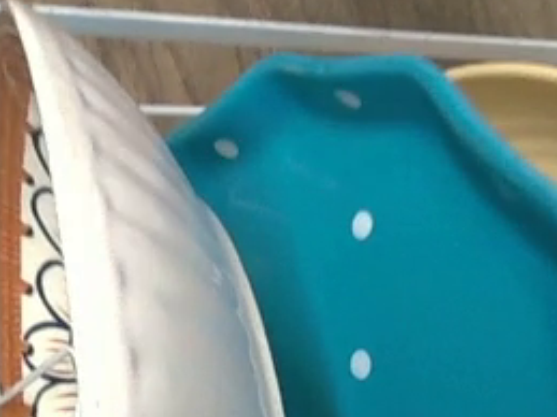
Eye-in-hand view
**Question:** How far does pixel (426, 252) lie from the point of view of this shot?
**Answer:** 189mm

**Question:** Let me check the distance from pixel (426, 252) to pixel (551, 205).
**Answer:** 38mm

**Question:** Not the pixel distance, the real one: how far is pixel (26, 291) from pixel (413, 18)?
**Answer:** 306mm

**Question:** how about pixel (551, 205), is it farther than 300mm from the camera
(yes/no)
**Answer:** no

